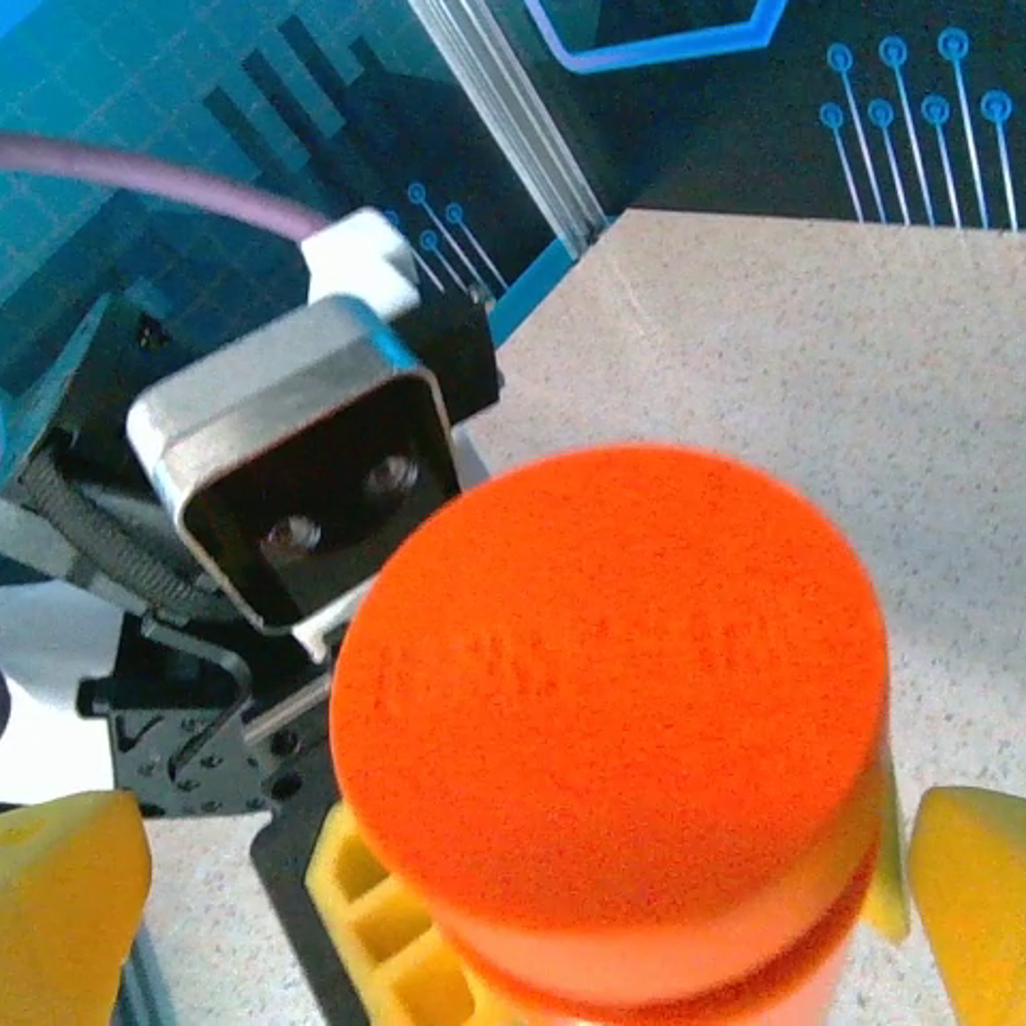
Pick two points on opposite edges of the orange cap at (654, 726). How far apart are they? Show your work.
Actual size ≈ 4.6 cm
Opposite edges: (332, 726), (885, 726)
Size in the image = 885 - 332 = 553 px
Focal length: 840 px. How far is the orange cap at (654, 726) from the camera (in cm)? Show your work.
Distance = focal length · actual size / size in the image = 840 · 4.6 / 553 = 7.0 cm
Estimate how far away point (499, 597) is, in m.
0.079
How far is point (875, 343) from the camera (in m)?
0.529
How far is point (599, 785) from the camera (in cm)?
6.5
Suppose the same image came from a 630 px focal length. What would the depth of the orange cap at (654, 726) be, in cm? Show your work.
Distance = focal length · actual size / size in the image = 630 · 4.6 / 553 = 5.2 cm
